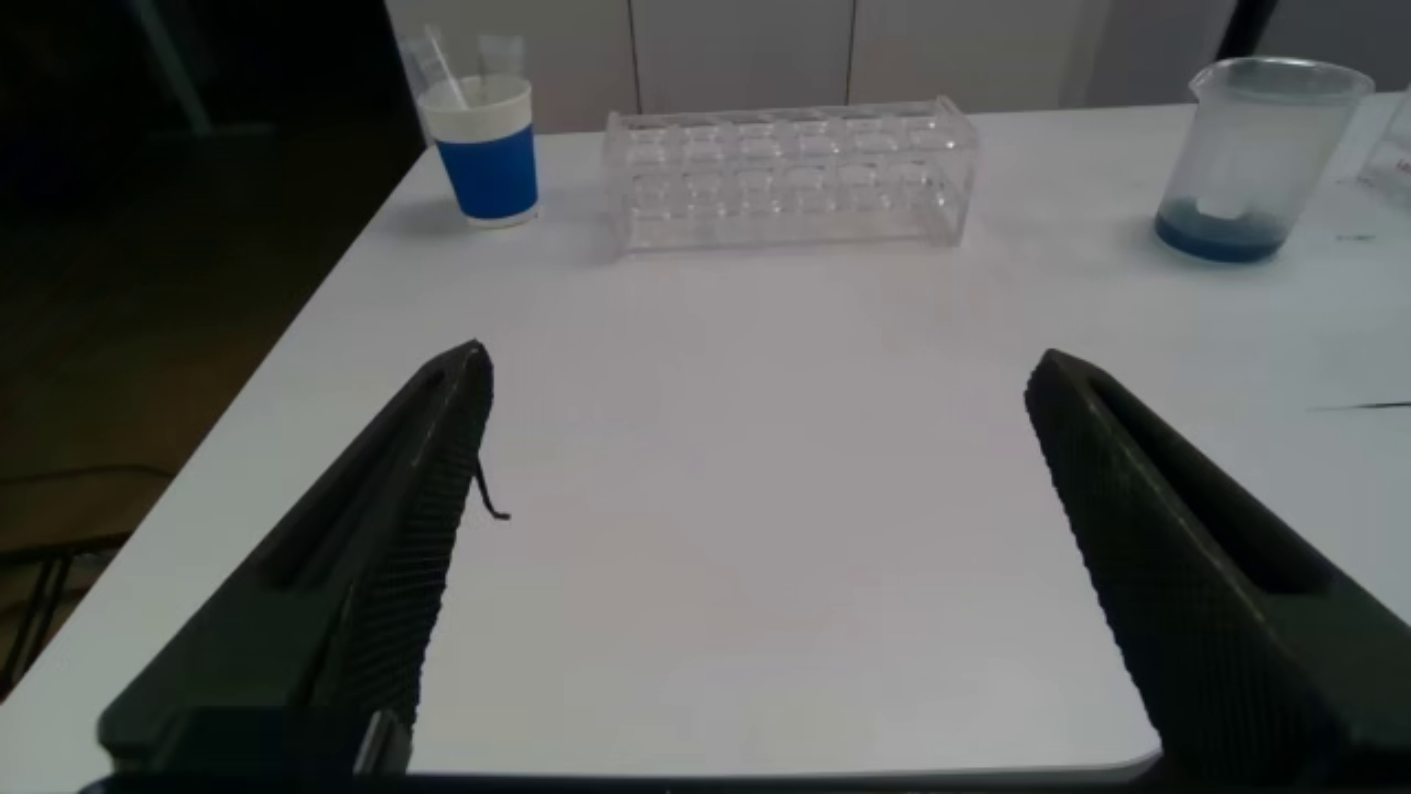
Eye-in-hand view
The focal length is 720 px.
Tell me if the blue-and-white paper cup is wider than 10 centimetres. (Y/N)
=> N.
